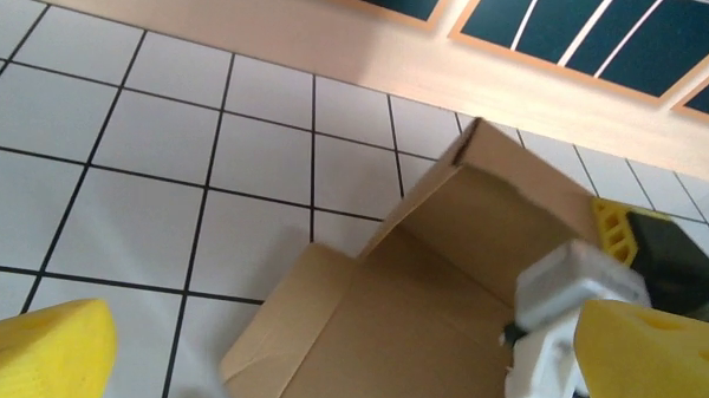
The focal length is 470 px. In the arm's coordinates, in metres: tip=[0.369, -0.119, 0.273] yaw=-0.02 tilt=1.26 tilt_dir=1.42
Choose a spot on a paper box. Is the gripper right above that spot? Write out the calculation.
Paper box: at (434, 279)
Spot straight below the gripper: below the picture
Gap right in the picture ≈ 0.193 m
Gap up in the picture ≈ 0.179 m
Picture right, in the arm's axes = (cos(yaw), sin(yaw)) = (cos(-0.02), sin(-0.02)) = (1.000, -0.020)
Picture up, in the arm's axes = (-sin(yaw), cos(yaw)) = (0.020, 1.000)
Move = gap right × picture right + gap up × picture up = 0.193 × (1.000, -0.020) + 0.179 × (0.020, 1.000) = (0.197, 0.175) m
Goal = tip + move = (0.369, -0.119) + (0.197, 0.175) = (0.566, 0.056) m
Length of the move = √(0.197² + 0.175²) = 0.264 m
Lined up (within 0.02 m)? 0.264 ≥ 0.02, so no
